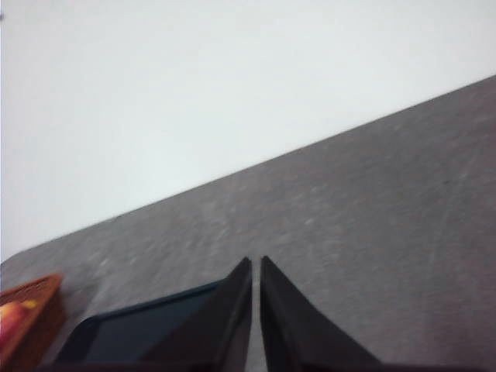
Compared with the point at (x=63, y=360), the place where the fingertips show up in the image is higher.
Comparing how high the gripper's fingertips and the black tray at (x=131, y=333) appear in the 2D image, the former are higher.
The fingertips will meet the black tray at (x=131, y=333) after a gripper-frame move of 16 cm left, 27 cm down and 25 cm forward.
